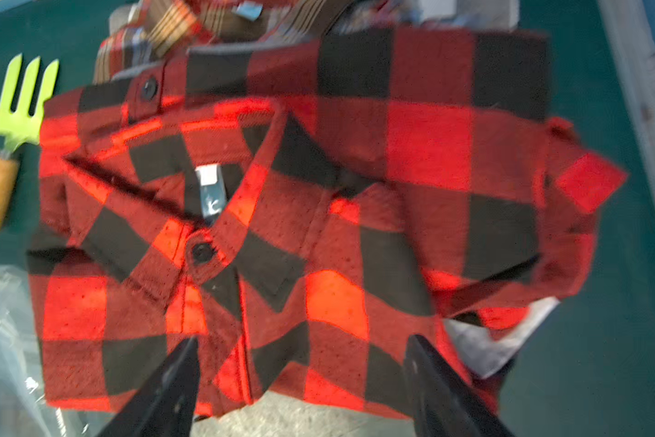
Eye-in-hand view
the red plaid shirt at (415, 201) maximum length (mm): 345
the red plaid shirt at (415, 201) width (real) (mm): 204
